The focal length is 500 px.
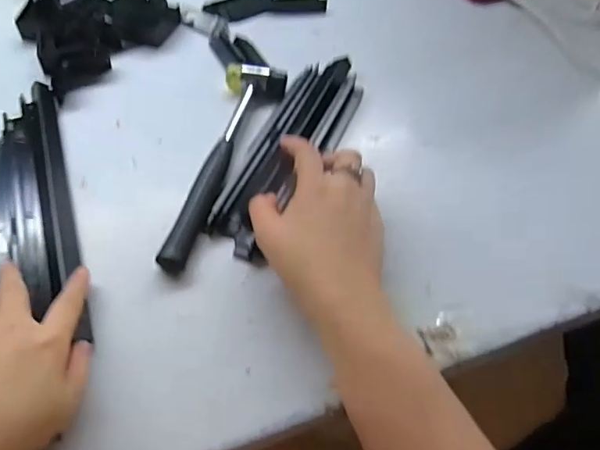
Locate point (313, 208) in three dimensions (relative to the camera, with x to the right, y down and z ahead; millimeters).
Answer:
(6, -12, 351)

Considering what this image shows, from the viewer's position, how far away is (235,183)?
0.41m

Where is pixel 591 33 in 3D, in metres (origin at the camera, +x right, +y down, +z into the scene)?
(0.296, -0.202, 0.594)

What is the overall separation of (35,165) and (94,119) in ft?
0.28

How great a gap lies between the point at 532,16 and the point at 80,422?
609 mm

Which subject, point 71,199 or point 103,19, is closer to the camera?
point 71,199

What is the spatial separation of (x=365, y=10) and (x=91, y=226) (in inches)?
16.45

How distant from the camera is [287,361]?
337 millimetres

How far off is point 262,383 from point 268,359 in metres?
0.02

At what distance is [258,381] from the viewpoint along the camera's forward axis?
12.98 inches

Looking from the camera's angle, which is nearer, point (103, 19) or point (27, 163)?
point (27, 163)

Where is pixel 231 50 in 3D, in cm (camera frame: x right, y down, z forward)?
(-7.7, -19.0, 53.5)

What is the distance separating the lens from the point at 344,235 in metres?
0.34

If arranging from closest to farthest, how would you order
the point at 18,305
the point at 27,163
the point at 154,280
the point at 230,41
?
1. the point at 18,305
2. the point at 154,280
3. the point at 27,163
4. the point at 230,41

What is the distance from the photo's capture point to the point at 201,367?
334 millimetres

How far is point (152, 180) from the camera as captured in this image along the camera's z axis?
0.43 m

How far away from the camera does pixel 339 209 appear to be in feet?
1.15

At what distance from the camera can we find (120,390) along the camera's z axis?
31.5 centimetres

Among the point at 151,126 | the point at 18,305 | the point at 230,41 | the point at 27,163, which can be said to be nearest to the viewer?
the point at 18,305

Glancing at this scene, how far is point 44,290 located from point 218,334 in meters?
0.13

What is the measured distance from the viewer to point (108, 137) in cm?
45.2

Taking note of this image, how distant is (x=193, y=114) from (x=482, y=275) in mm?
327

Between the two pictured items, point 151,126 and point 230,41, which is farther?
point 230,41
